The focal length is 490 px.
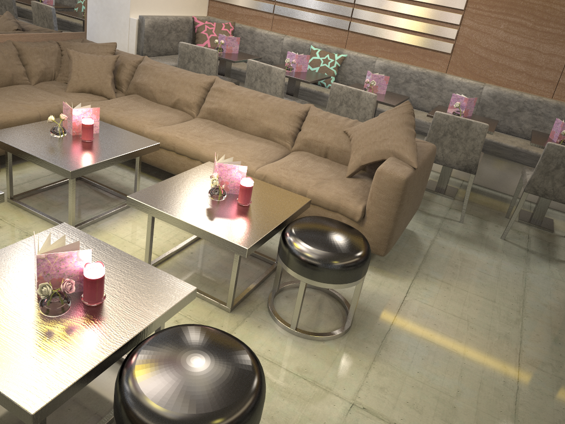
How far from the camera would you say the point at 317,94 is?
15.7 feet

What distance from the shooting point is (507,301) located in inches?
111

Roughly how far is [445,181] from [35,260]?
3.35m

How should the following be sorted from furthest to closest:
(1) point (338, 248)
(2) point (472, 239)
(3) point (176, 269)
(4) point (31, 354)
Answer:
(2) point (472, 239) > (3) point (176, 269) > (1) point (338, 248) > (4) point (31, 354)

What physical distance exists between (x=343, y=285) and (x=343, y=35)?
12.0ft

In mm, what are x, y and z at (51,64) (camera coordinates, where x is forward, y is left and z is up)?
(3697, 1768, 1127)

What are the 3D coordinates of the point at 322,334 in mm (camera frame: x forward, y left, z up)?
(2256, -179, -545)

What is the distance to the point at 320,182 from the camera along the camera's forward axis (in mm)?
2853

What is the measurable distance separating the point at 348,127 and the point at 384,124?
336 mm

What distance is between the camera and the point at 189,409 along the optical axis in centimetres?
128

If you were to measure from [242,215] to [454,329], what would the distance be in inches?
47.3

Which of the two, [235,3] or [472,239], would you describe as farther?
[235,3]

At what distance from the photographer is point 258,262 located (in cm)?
273

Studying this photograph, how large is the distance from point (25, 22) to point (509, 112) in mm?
4173

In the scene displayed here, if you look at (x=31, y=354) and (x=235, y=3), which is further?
(x=235, y=3)

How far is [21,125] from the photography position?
2802 millimetres

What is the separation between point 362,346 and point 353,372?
0.18 metres

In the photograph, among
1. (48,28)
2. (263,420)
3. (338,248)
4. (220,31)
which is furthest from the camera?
(220,31)

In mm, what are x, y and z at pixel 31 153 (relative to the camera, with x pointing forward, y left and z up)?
(2496, 1282, 300)

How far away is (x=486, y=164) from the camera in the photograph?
442 cm

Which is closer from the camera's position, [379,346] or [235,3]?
[379,346]

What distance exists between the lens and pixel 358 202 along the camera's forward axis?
273cm

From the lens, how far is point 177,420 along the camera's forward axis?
1.26m
